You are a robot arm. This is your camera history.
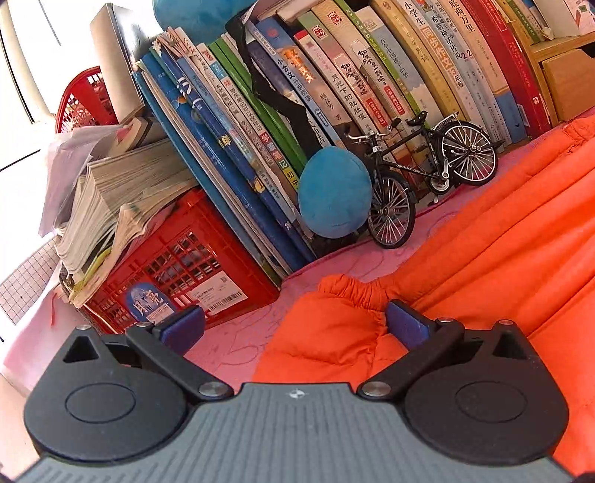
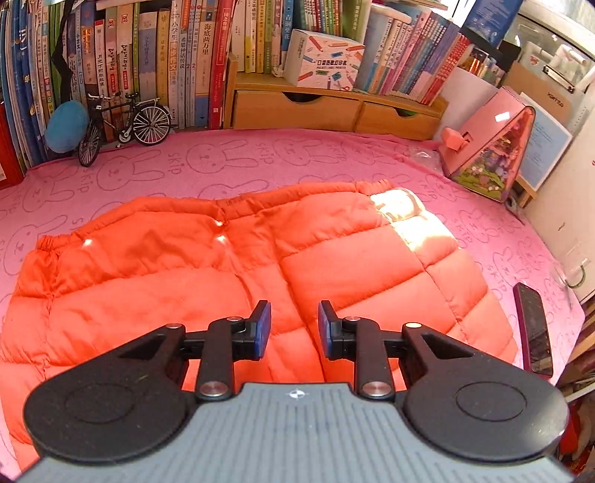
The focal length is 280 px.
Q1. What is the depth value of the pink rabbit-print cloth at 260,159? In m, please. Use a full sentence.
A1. In this image, the depth of the pink rabbit-print cloth at 260,159 is roughly 0.386 m.

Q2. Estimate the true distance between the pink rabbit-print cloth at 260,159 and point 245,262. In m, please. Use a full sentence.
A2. Measured in 3D, the distance from the pink rabbit-print cloth at 260,159 to point 245,262 is 0.228 m.

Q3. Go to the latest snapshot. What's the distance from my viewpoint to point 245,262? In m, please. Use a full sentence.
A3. The camera sees point 245,262 at a depth of 0.201 m.

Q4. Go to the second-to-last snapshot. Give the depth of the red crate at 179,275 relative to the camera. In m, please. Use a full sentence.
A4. Relative to the camera, the red crate at 179,275 sits at a depth of 0.296 m.

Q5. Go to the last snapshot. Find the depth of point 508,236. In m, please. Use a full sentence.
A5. In camera coordinates, point 508,236 has a depth of 0.435 m.

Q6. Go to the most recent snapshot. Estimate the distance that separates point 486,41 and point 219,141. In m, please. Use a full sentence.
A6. The actual distance between point 486,41 and point 219,141 is close to 0.630 m.

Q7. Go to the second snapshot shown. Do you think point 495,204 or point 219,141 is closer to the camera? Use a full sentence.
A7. Between point 495,204 and point 219,141, the one closer to the camera is point 219,141.

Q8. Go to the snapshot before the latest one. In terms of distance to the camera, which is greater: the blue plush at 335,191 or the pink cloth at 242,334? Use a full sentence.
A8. Of the two, the blue plush at 335,191 and the pink cloth at 242,334, the farther is the pink cloth.

